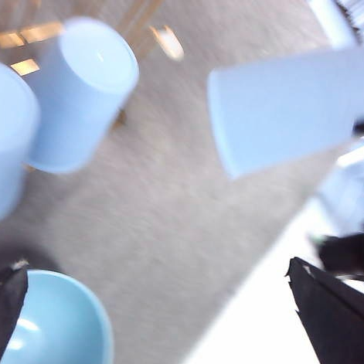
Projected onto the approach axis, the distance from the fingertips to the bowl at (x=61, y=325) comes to 13 cm.
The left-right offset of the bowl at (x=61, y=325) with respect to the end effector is 8 cm left.
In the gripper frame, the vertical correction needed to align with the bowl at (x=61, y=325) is 14 cm down.
